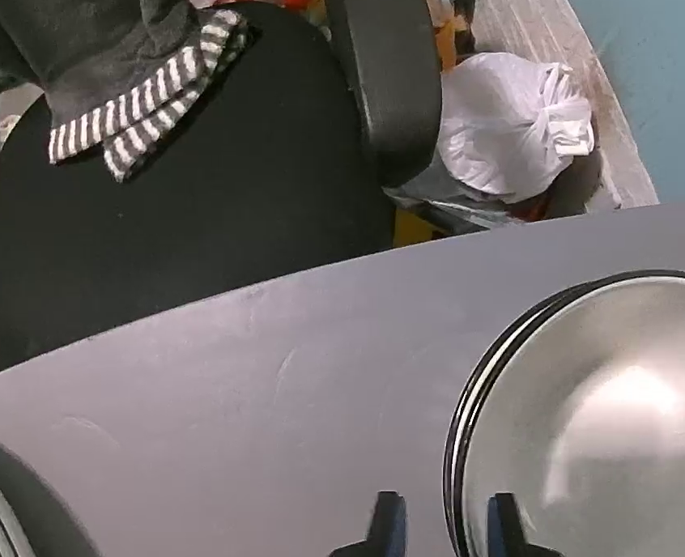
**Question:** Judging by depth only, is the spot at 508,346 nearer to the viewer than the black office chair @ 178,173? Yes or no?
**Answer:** yes

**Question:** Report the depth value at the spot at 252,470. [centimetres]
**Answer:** 18 centimetres

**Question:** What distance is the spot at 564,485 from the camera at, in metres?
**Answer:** 0.14 metres

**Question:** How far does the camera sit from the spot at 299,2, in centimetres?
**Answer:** 76 centimetres

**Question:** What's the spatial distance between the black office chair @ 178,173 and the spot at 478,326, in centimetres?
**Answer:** 38 centimetres

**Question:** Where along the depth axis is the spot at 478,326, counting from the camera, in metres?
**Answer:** 0.18 metres

